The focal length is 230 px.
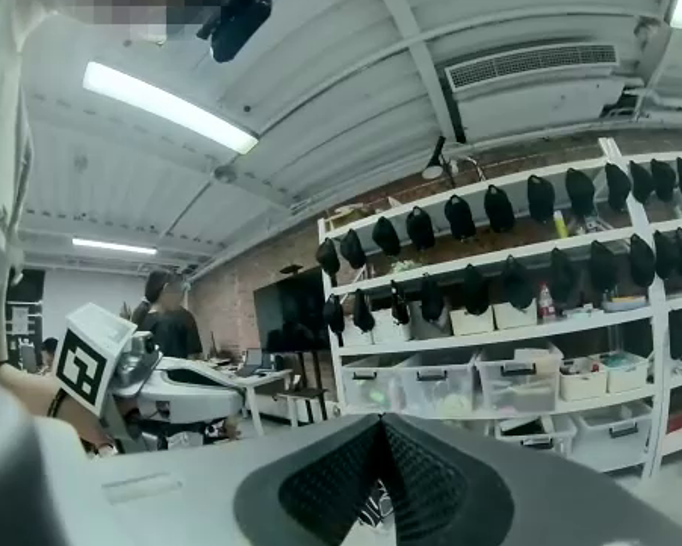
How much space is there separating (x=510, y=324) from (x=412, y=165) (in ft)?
5.308

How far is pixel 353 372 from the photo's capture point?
133.9 cm

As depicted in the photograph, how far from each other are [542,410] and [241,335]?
375.5 centimetres

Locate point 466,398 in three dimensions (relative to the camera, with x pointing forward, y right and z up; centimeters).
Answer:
(93.9, 62.8, -63.7)

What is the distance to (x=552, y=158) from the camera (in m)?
1.292

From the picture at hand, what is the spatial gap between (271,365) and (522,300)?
2694 mm

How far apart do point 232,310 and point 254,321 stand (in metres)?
0.724

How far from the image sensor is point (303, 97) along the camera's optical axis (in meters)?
1.409

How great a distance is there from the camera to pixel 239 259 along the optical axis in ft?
12.195

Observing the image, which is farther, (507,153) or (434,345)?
(507,153)

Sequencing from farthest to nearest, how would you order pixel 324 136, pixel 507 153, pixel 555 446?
pixel 324 136 → pixel 507 153 → pixel 555 446

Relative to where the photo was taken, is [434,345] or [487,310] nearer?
[487,310]

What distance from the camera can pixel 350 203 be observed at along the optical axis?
2.479 metres

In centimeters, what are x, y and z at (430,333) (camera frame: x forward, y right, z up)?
(119.4, 50.2, -34.0)

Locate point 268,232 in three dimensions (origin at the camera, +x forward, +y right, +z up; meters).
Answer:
(3.088, -0.974, 0.552)

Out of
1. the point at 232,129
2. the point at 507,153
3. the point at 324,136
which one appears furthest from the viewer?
the point at 324,136

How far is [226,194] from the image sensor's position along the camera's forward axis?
2.771 m

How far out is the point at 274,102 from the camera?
62.53 inches

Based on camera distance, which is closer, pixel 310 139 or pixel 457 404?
pixel 457 404

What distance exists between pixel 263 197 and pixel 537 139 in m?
2.743

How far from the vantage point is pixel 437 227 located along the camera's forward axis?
5.568 feet

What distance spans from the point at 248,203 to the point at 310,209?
1020 mm

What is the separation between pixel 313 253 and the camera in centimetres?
268.2
